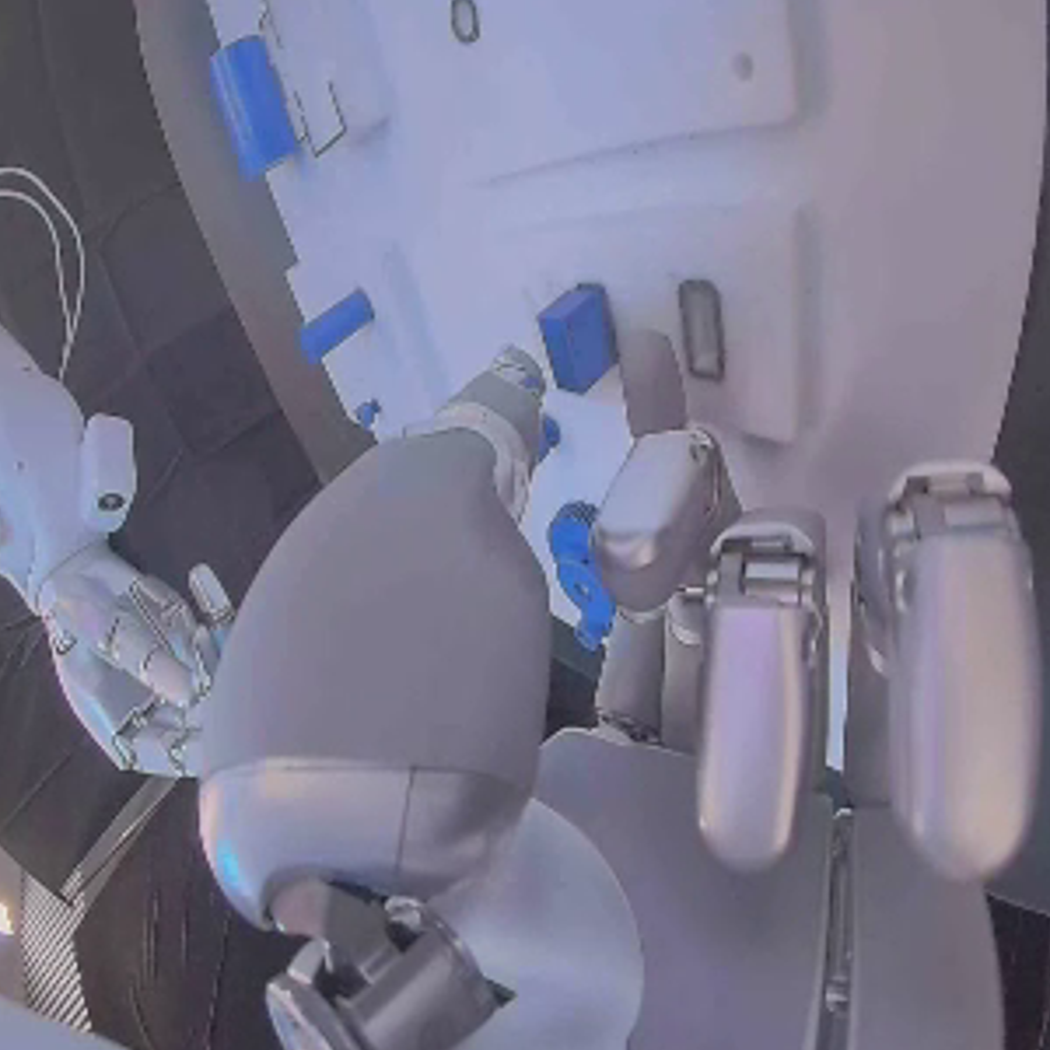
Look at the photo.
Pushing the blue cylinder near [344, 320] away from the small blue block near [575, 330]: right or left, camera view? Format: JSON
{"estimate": "left"}

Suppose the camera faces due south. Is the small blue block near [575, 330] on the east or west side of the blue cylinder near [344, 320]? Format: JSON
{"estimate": "west"}

